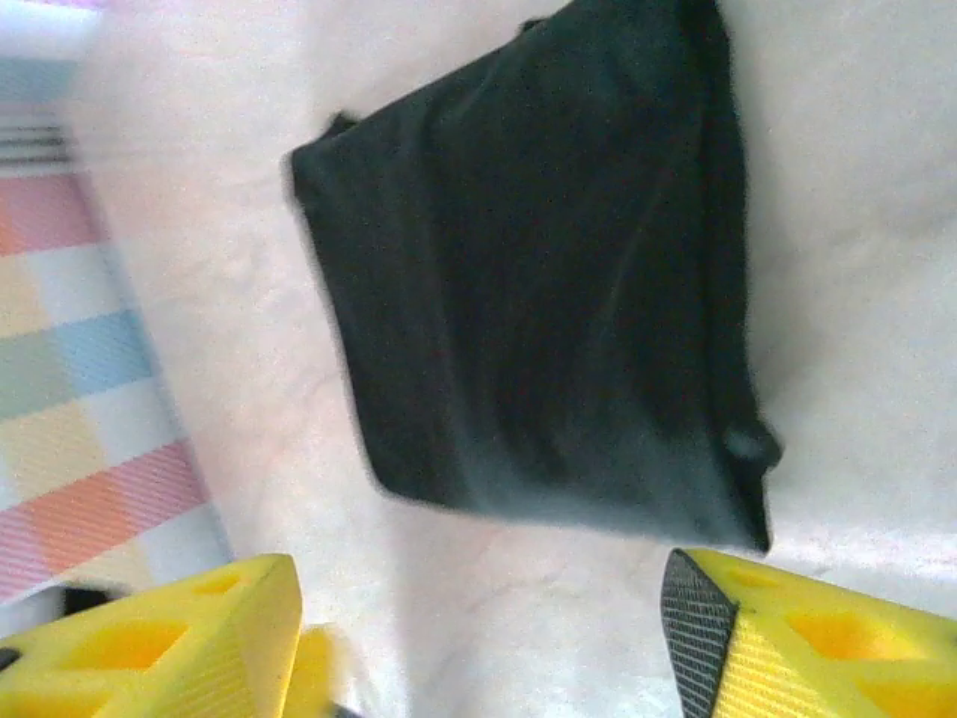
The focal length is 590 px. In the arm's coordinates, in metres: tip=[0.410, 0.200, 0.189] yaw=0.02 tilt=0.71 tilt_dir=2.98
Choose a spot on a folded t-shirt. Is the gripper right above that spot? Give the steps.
Folded t-shirt: at (539, 284)
Where the gripper would land: (783, 331)
Error right in the picture ≈ -0.084 m
Error up in the picture ≈ 0.014 m
Picture right, in the arm's axes = (cos(yaw), sin(yaw)) = (cos(0.02), sin(0.02)) = (1.000, 0.020)
Picture up, in the arm's axes = (-sin(yaw), cos(yaw)) = (-0.020, 1.000)
Move = error right × picture right + error up × picture up = -0.084 × (1.000, 0.020) + 0.014 × (-0.020, 1.000) = (-0.084, 0.012) m
Target = tip + move = (0.410, 0.200) + (-0.084, 0.012) = (0.326, 0.212) m
Length of the move = √((-0.084)² + 0.012²) = 0.085 m
Lined up (within 0.02 m)? 0.085 ≥ 0.02, so no
